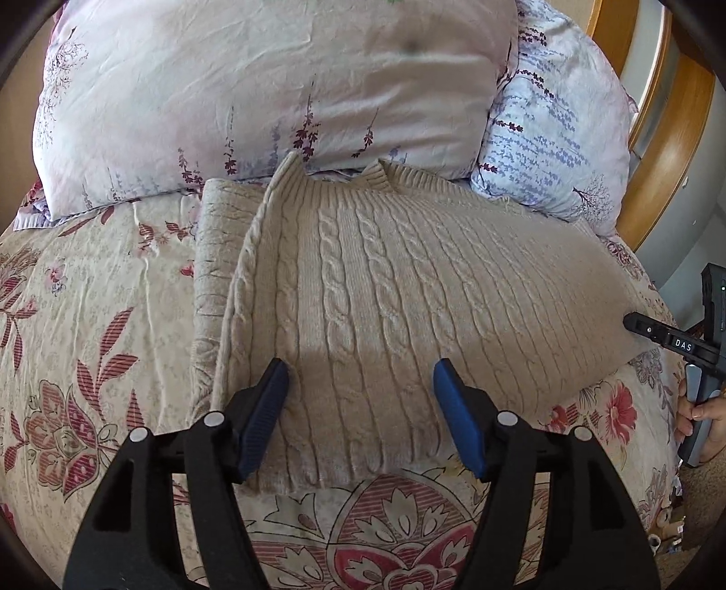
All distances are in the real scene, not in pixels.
1. how far between the spot at (418, 425) and the spot at (434, 62)
27.5 centimeters.
2. Camera-to-spot at (418, 425) range?
10.6 centimeters.
3. How far away from the viewer does the spot at (512, 473) sit?
5.1 centimeters.
4. Checking: how far is the spot at (189, 167) from my camera right now?
17.8 centimeters.
